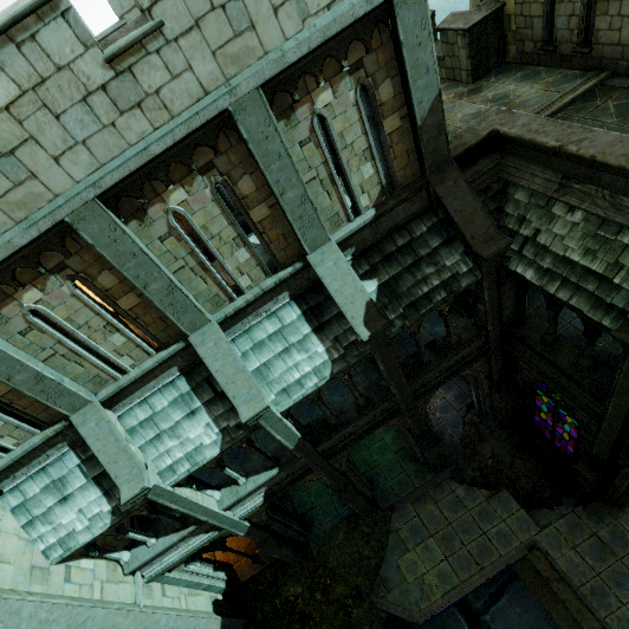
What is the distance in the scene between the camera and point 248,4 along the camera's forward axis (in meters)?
5.49

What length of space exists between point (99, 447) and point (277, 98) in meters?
8.07

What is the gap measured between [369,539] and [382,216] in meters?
12.0

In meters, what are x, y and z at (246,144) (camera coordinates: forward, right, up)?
(6.66, -1.21, 2.98)

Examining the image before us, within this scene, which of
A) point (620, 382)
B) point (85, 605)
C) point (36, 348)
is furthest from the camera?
point (85, 605)

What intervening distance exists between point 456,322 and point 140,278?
32.1 feet

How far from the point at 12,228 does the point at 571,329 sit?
43.4 feet

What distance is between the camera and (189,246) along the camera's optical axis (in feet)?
24.1

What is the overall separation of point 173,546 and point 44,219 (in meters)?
9.90

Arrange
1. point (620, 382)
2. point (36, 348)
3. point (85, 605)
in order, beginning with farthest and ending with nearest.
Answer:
point (85, 605)
point (620, 382)
point (36, 348)

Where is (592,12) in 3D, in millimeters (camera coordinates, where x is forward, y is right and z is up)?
(8972, 6285, 6834)

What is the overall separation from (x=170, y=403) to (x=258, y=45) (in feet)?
24.5

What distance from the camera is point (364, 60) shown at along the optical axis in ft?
22.4

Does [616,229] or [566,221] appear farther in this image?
[566,221]

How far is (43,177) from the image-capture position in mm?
5569

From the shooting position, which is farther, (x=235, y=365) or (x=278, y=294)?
(x=278, y=294)

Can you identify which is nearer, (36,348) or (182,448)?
(36,348)

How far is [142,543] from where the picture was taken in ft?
35.7

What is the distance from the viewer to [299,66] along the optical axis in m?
6.35

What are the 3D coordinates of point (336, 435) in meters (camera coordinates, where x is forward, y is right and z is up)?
(11.19, 0.62, -3.60)

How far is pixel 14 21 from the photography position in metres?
4.54

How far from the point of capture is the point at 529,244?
8.70 metres

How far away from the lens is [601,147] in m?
7.20
